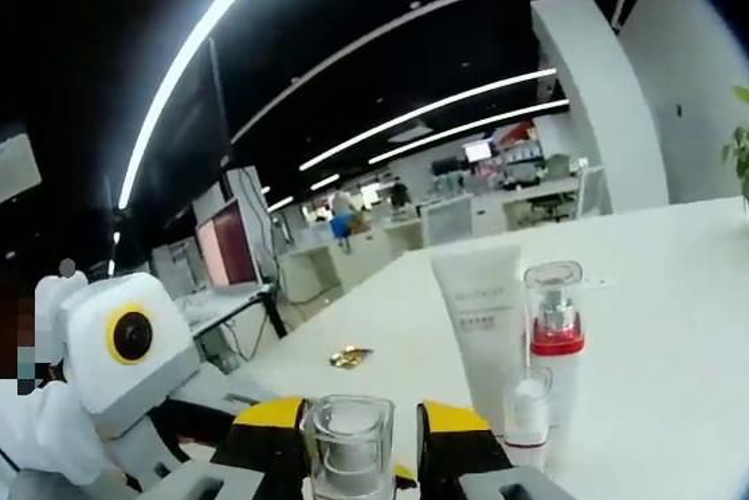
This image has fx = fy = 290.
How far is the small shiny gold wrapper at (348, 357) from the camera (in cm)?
51.1
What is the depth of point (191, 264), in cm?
462.3
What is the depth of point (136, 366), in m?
0.10
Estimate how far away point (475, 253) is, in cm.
16.4
